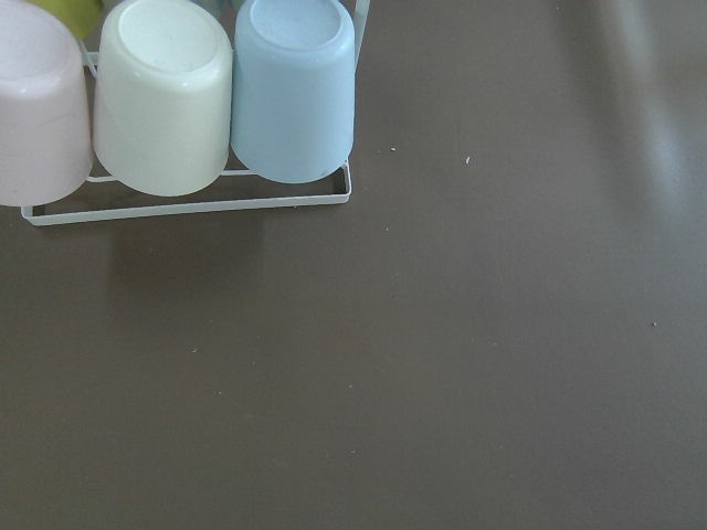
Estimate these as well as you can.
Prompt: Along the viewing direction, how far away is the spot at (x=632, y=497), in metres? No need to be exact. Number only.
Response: 0.37

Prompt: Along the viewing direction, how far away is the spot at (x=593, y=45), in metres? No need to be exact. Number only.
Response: 0.48

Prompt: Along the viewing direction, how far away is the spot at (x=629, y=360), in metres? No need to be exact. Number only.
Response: 0.40

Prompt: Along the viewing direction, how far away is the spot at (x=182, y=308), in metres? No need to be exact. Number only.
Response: 0.36

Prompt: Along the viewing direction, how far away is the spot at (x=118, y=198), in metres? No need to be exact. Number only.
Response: 0.37

